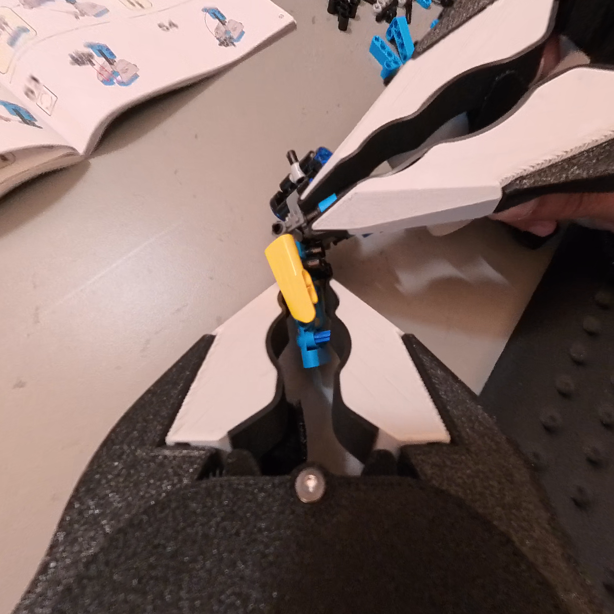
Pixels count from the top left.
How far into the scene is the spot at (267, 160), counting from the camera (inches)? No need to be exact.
7 inches
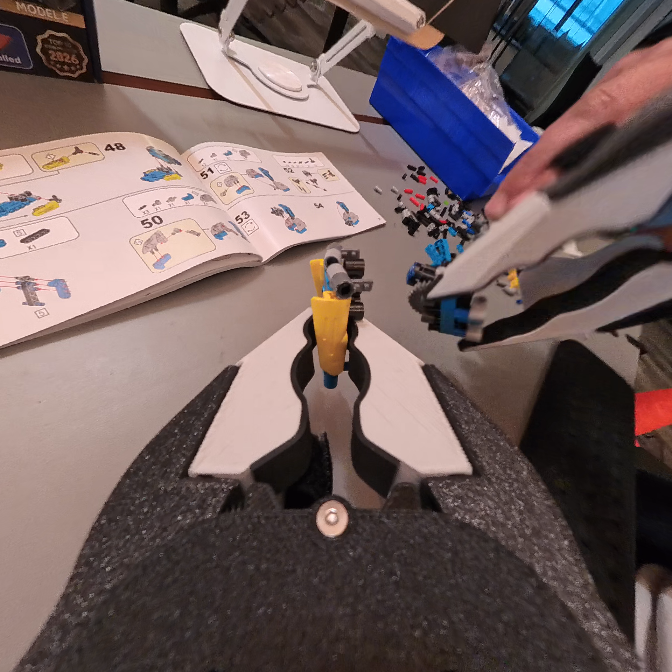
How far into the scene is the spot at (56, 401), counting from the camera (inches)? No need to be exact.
5 inches
